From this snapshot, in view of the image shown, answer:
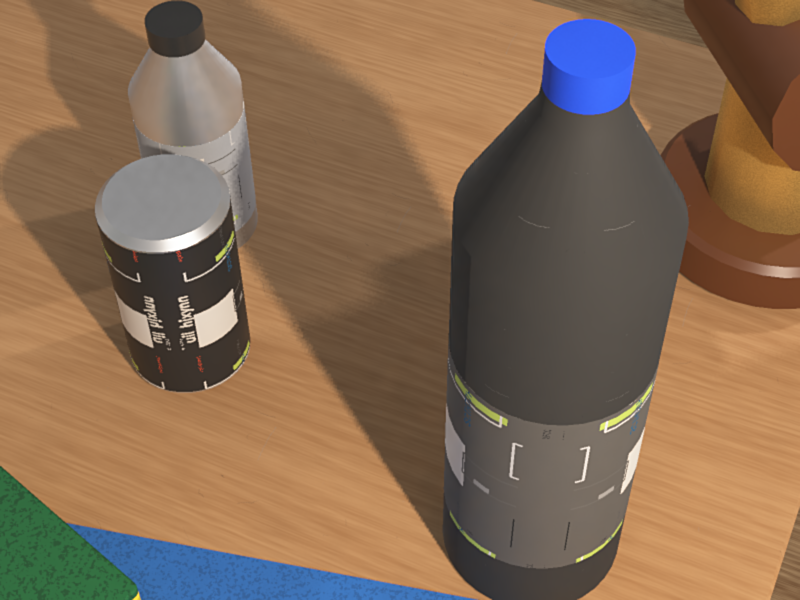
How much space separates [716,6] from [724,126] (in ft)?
0.245

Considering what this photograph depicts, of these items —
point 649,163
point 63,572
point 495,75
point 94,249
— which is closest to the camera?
point 649,163

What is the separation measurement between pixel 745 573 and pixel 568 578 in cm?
9.6

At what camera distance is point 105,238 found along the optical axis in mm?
688

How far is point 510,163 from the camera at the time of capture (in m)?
0.502

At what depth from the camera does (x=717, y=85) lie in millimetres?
924

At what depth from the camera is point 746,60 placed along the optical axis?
70.4 centimetres

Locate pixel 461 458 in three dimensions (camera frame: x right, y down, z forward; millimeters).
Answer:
(27, 69, 621)

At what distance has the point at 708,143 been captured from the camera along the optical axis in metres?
0.840

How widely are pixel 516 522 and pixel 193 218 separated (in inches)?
8.34

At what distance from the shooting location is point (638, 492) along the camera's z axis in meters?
0.728

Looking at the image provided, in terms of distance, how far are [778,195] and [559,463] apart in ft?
0.863

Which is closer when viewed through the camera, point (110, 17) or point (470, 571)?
point (470, 571)

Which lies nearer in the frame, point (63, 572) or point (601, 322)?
point (601, 322)

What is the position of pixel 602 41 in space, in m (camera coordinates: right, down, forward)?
(0.067, -0.086, 0.475)

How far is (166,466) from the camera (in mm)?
740

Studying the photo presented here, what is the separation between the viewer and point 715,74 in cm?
93.0
